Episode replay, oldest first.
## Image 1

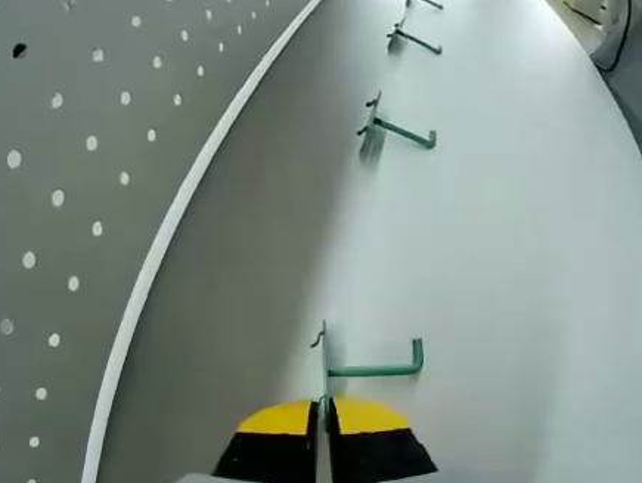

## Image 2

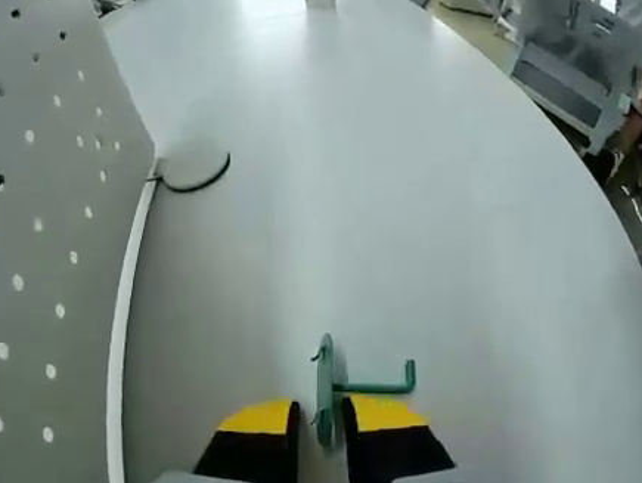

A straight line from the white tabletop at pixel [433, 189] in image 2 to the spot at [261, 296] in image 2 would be 11.9 cm long.
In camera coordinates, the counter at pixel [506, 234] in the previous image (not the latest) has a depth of 14.7 cm.
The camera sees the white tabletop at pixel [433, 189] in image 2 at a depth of 18.3 cm.
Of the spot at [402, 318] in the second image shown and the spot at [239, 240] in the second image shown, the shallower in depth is the spot at [402, 318] in the second image shown.
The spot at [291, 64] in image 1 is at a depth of 22.1 cm.
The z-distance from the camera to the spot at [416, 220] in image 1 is 15.4 cm.
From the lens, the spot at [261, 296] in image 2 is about 14.9 cm away.
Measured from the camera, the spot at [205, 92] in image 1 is 16.2 cm away.
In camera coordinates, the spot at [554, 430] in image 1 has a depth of 10.1 cm.
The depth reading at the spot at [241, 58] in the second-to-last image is 18.6 cm.
